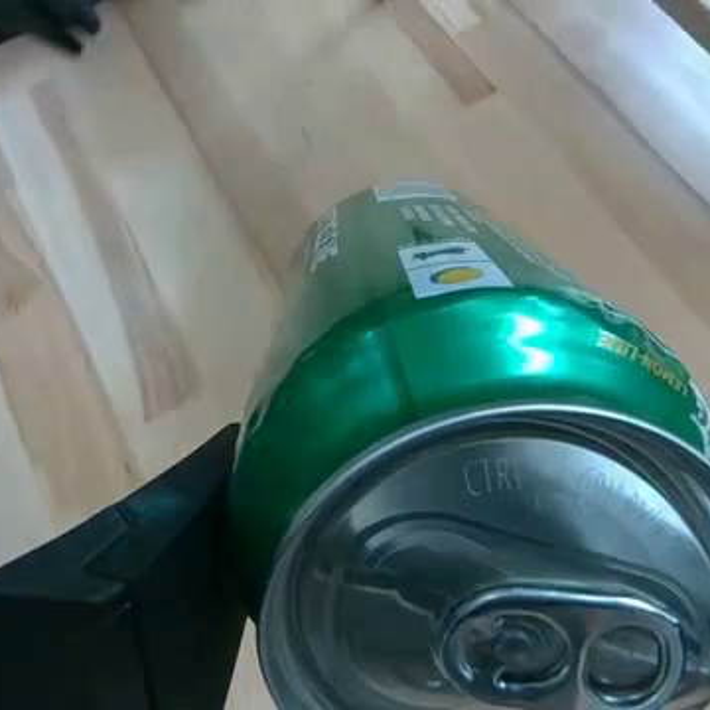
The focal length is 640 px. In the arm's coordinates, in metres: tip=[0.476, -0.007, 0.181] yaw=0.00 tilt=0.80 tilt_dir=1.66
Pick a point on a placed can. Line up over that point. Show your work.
Placed can: pixel (496, 531)
Going straight down, the gripper lands at: (485, 456)
Offset right in the picture ≈ 0.001 m
Offset up in the picture ≈ -0.019 m
Picture right, in the arm's axes = (cos(yaw), sin(yaw)) = (cos(0.00), sin(0.00)) = (1.000, 0.000)
Picture up, in the arm's axes = (-sin(yaw), cos(yaw)) = (0.000, 1.000)
Move = offset right × picture right + offset up × picture up = 0.001 × (1.000, 0.000) + (-0.019) × (0.000, 1.000) = (0.001, -0.019) m
Goal = tip + move = (0.476, -0.007) + (0.001, -0.019) = (0.477, -0.026) m
Distance to move = √(0.001² + (-0.019)²) = 0.019 m
Lined up before moving (within 0.02 m)? 0.019 < 0.02, so yes
